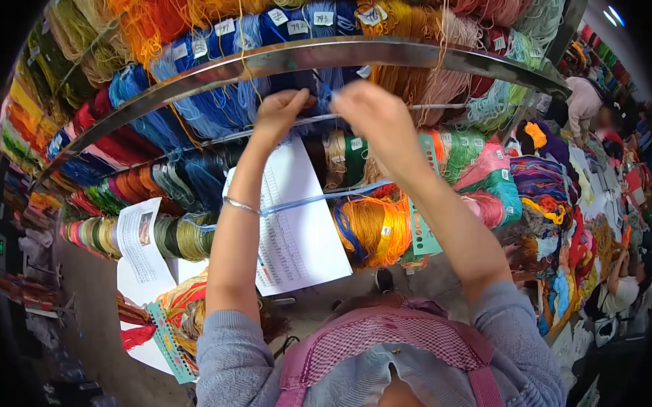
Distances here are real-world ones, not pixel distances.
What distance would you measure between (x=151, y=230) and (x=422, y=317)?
2.240 feet

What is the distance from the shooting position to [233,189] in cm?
31.7

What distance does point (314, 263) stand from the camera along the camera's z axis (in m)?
0.444

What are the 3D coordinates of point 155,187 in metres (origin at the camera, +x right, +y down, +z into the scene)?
(-0.523, -0.048, 0.548)

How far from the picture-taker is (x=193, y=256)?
19.24 inches

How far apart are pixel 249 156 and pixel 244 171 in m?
0.023

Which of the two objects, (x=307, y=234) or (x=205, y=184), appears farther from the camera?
(x=205, y=184)

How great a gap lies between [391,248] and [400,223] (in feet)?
0.214

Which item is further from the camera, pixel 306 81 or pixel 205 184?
pixel 205 184

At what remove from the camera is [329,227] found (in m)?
0.444

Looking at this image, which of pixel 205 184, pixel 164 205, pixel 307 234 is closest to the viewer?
pixel 307 234

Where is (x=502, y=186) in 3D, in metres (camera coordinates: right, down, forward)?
(0.404, -0.039, 0.401)

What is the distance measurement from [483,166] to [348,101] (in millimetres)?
418

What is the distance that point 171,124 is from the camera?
337mm

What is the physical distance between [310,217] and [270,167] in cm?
14.0

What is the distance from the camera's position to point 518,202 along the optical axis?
1.259ft

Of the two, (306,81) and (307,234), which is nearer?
(306,81)

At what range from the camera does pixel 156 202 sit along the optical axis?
0.551 m

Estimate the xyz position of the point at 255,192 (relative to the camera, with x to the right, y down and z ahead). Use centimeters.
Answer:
(-10.7, -1.7, 33.1)

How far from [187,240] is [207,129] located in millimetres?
275

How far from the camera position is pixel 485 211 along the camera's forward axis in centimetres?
39.6

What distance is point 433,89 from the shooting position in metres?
0.308

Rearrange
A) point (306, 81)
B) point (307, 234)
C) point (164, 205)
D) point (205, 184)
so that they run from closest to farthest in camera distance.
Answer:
1. point (306, 81)
2. point (307, 234)
3. point (205, 184)
4. point (164, 205)
